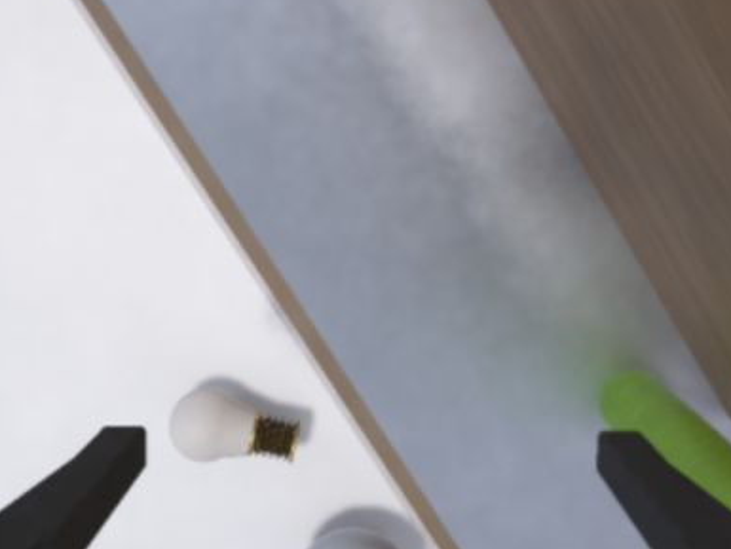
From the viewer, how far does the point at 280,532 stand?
0.243 m

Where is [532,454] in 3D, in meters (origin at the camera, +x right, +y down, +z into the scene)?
(0.217, 0.232, 0.919)

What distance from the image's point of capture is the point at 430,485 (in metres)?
0.929

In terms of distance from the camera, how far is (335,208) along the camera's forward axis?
85.4cm

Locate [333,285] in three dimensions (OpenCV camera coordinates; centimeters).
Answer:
(-4.0, 1.3, 87.5)

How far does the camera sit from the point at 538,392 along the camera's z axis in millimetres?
901

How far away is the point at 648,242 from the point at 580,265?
0.111 metres

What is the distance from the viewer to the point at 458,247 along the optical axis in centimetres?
86.3

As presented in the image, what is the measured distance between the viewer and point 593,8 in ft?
1.712

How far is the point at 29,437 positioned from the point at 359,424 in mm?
109

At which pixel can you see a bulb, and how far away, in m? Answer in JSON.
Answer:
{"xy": [226, 428], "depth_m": 0.214}

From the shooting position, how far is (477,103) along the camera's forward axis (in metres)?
0.825

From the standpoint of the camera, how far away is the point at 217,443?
0.213 metres
